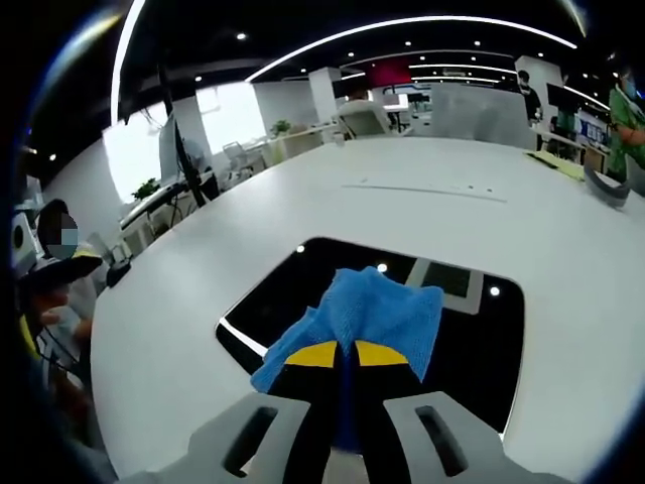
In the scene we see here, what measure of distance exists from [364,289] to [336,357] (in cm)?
5.5

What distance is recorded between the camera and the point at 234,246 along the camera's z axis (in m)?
0.290

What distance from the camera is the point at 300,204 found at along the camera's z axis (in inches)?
14.31

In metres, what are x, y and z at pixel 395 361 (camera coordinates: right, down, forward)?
(0.028, 0.052, 0.084)

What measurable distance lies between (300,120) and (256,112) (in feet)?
4.490

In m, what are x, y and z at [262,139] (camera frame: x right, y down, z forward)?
(-1.646, -2.467, 4.235)

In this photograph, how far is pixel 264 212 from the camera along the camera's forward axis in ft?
1.228

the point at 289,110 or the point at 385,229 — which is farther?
the point at 289,110

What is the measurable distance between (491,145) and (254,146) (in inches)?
158.28

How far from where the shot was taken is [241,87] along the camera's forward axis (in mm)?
3684

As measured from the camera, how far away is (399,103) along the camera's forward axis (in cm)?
220.3

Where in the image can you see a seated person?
[50,303]

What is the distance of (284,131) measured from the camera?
3.518m

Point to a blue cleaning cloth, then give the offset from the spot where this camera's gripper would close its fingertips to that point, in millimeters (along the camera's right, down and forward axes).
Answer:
(379, 309), offset (17, -16, 1)

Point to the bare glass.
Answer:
[464, 287]

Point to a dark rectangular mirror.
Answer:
[291, 282]

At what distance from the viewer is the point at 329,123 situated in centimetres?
382.9

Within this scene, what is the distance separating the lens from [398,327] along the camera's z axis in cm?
11.5

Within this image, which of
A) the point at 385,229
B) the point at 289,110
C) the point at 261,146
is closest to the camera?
the point at 385,229

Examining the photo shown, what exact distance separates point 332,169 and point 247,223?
0.891 ft

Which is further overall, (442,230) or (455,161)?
(455,161)
